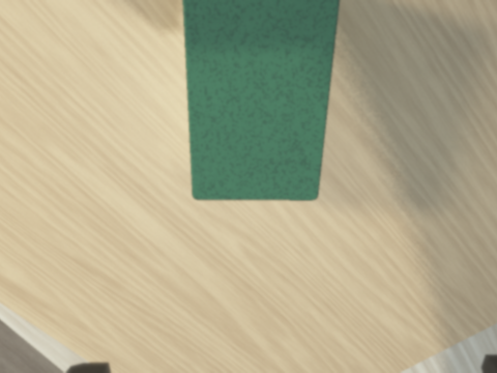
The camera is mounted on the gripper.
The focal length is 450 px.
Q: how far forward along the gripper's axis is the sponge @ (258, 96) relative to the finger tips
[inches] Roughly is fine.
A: 4 inches.
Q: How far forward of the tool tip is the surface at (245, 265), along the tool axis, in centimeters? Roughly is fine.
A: 15 centimeters.
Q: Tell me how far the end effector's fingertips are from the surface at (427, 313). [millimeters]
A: 225 millimeters.
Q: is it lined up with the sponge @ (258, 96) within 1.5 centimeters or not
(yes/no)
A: No.
